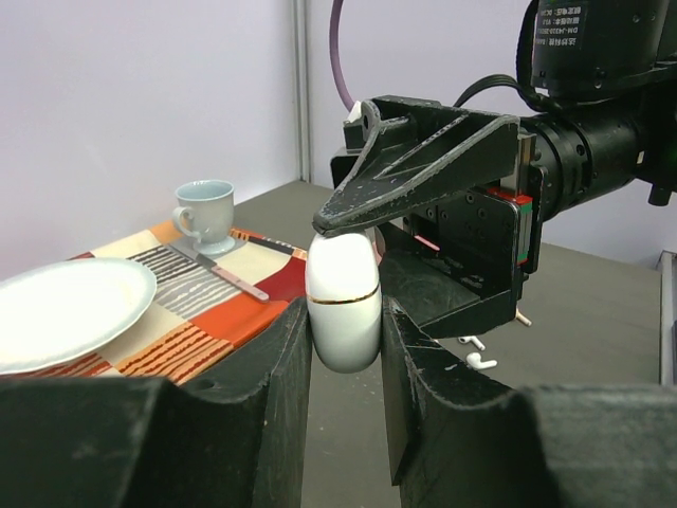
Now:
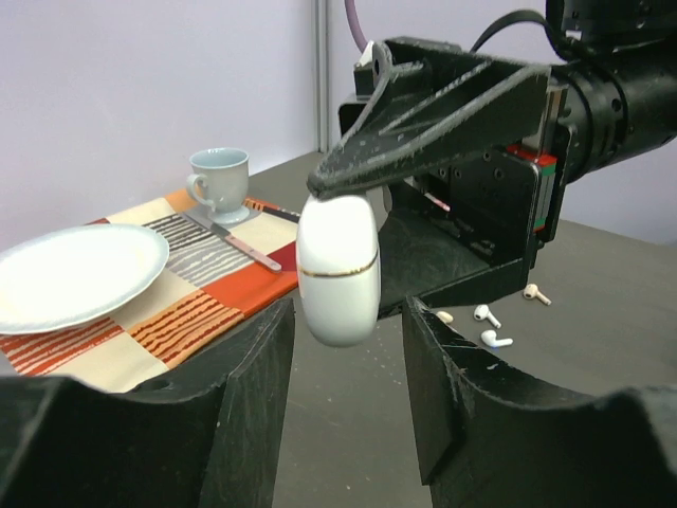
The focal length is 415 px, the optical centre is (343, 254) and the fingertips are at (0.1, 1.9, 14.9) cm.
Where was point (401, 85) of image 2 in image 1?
[390, 135]
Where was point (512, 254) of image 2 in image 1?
[500, 286]
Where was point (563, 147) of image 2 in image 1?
[537, 186]
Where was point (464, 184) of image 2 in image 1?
[451, 224]
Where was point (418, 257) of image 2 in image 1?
[414, 292]
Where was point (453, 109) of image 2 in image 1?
[438, 155]
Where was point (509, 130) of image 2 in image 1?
[488, 171]
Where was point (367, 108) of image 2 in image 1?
[360, 158]
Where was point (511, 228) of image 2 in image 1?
[497, 262]
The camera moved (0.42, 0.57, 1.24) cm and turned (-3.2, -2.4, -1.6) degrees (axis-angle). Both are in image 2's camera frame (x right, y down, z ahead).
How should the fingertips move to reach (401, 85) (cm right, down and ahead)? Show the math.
Match in image 1: (390, 135)
Lens distortion: small
Corrected for the turn = (390, 135) rotated by (3.2, 2.4, 1.6) degrees = (412, 110)
Parallax in y = 110 − 85 = 25 px
Pixels from centre = 110 − 254 = -144 px
Depth = (focal length × move down − pixels from centre × move ahead) / parallax = (415 × 0.57 − (-144) × 1.24) / 25 = (236.55 − (-178.56)) / 25 = 415.11 / 25 = 16.6 cm
Right of the camera = (x − centre x) × depth / focal length = (401 − 343) × 16.6 / 415 = 2.3 cm
Down from the camera = (y − centre y) × depth / focal length = (85 − 254) × 16.6 / 415 = -6.8 cm
From the fingertips = (right, down, depth) − fingertips = (2.3, -6.8, 16.6) − (0.1, 1.9, 14.9) = (2.2, -8.7, 1.7) cm
Between the fingers? no
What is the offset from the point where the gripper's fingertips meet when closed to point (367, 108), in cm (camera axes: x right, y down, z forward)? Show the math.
Match in image 1: (360, 158)
Lens distortion: small
Corrected for the turn = (360, 158) rotated by (3.2, 2.4, 1.6) degrees = (381, 134)
Parallax in y = 134 − 108 = 26 px
Pixels from centre = 134 − 254 = -120 px
Depth = (focal length × move down − pixels from centre × move ahead) / parallax = (415 × 0.57 − (-120) × 1.24) / 26 = (236.55 − (-148.8)) / 26 = 385.35 / 26 = 14.8 cm
Right of the camera = (x − centre x) × depth / focal length = (367 − 343) × 14.8 / 415 = 0.9 cm
Down from the camera = (y − centre y) × depth / focal length = (108 − 254) × 14.8 / 415 = -5.2 cm
From the fingertips = (right, down, depth) − fingertips = (0.9, -5.2, 14.8) − (0.1, 1.9, 14.9) = (0.8, -7.1, -0.1) cm
Between the fingers? no
